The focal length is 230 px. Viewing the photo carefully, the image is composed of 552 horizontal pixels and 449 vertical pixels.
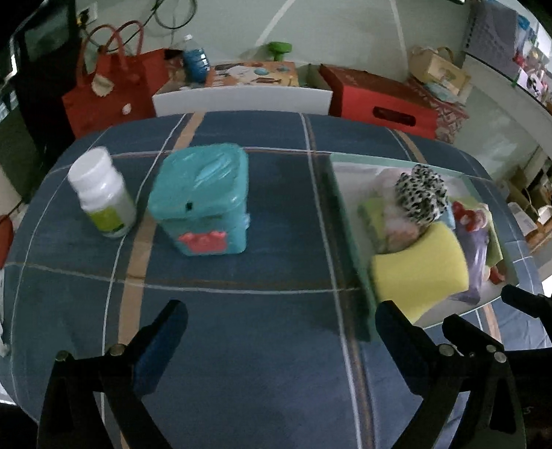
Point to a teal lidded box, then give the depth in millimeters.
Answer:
(204, 200), 160 millimeters

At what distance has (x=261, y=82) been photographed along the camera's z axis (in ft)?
1.581

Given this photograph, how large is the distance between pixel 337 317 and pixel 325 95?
0.458 metres

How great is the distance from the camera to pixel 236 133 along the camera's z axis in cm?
36.1

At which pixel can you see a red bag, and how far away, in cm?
(111,92), 37.7 cm

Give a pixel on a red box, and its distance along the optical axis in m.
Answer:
(384,99), 0.492 m

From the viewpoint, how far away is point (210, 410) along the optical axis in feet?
0.447

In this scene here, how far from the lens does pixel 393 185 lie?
8.97 inches

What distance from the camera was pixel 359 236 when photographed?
0.809 ft

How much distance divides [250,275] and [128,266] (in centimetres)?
13.9

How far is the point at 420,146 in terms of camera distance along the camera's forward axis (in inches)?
16.03

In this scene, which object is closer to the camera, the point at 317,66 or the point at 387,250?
the point at 387,250

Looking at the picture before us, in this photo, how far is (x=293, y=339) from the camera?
0.181 metres

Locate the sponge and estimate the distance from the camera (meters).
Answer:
[420, 272], 0.170 meters

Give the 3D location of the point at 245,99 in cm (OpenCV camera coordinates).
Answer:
(-6.8, -27.6, 43.9)

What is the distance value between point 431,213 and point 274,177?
19.8cm

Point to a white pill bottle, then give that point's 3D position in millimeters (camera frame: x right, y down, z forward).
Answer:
[102, 192], at (-179, -36, 182)

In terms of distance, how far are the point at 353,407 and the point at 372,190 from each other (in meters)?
0.265

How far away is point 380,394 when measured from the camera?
14.9 centimetres

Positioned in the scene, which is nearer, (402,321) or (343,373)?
(402,321)

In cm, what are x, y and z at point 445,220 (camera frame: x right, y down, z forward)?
(18.4, -0.8, 19.6)

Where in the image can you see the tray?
[349, 220]

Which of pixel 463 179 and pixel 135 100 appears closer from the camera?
pixel 463 179
